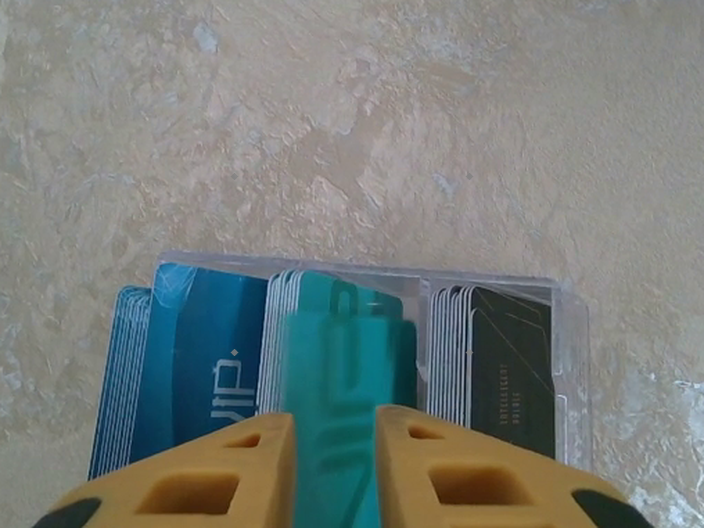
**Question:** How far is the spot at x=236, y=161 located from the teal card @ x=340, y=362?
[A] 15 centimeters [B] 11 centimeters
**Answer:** [B]

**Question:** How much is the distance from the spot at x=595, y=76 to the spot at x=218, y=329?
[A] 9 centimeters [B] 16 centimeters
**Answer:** [B]

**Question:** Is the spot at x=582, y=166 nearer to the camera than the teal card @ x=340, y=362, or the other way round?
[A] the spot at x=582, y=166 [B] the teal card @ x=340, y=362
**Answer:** [B]

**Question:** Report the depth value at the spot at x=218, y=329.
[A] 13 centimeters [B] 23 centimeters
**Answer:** [A]

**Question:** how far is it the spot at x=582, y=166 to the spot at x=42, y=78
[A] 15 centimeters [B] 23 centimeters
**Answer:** [B]

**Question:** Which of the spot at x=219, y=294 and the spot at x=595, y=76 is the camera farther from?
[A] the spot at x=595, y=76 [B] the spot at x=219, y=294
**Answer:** [A]

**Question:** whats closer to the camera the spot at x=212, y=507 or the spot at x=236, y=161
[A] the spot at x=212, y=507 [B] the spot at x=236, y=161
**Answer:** [A]

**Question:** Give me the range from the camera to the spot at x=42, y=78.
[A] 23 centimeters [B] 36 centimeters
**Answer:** [A]

